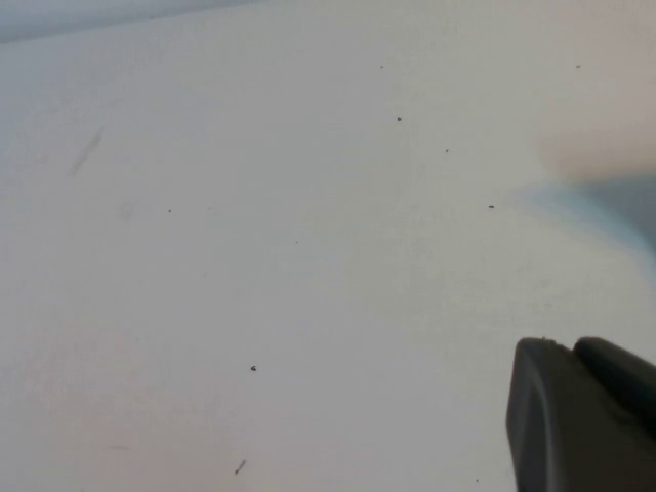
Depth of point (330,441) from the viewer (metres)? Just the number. 0.24
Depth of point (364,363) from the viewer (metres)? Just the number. 0.26
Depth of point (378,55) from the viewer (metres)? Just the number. 0.43
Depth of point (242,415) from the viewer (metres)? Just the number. 0.25
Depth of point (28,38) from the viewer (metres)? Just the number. 0.57
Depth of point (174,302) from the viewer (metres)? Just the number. 0.30
